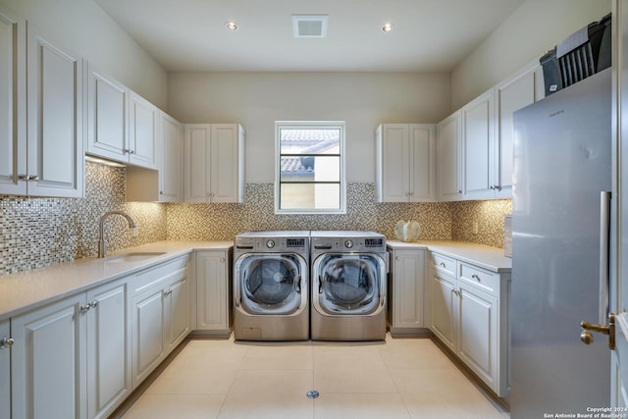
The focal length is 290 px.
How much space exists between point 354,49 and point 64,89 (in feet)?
7.80

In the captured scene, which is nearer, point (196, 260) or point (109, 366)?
point (109, 366)

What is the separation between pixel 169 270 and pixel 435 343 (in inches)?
96.2

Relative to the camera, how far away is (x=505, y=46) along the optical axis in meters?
2.44

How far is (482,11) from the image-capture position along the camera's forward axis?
2.32 m

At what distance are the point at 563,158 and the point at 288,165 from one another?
2.73 metres

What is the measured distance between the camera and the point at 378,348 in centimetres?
259

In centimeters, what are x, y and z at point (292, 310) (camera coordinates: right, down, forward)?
(-20, 95, 271)

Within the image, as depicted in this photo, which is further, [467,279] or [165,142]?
[165,142]

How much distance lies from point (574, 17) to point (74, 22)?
11.0ft

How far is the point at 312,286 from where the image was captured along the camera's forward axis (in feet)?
8.96

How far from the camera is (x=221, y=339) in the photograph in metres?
2.76

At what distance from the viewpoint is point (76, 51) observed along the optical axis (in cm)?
206

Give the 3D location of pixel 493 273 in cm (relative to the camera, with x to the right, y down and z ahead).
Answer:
(113, 40, 181)

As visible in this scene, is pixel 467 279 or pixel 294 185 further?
pixel 294 185

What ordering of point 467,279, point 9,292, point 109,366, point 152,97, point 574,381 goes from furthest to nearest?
point 152,97 > point 467,279 > point 109,366 > point 9,292 > point 574,381

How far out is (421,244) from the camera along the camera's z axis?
2875mm

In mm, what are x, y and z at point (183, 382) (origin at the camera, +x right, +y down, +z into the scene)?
(-957, 1262, 2104)

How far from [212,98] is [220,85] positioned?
0.57 feet

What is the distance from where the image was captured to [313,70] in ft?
10.8

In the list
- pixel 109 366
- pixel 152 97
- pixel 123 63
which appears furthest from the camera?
pixel 152 97

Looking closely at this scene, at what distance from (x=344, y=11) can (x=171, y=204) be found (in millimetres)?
2658

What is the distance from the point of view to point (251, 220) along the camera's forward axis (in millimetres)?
3350
